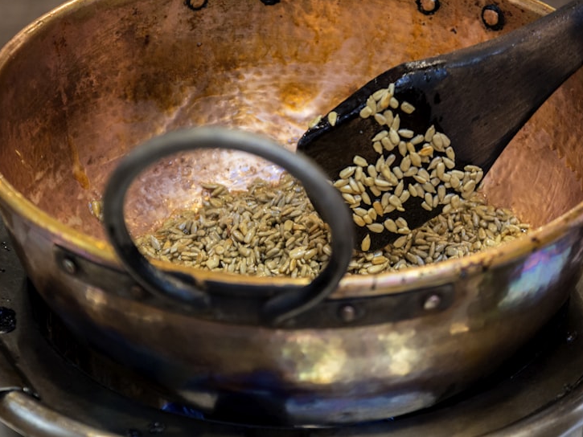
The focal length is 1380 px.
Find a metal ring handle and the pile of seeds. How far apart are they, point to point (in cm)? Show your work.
Metal ring handle: pixel (250, 146), depth: about 47.2 cm
Pile of seeds: pixel (365, 190), depth: about 65.8 cm
Offset across the image: about 5.5 cm
Depth offset = 65.8 - 47.2 = 18.6 cm
Total distance = sqrt(offset across the image^2 + depth offset^2) = sqrt(5.5^2 + 18.6^2) = 19.4 cm
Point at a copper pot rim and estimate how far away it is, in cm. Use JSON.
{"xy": [349, 281], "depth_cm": 50.1}
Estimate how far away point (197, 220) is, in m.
0.696
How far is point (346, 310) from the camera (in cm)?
50.7
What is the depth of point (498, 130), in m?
0.642
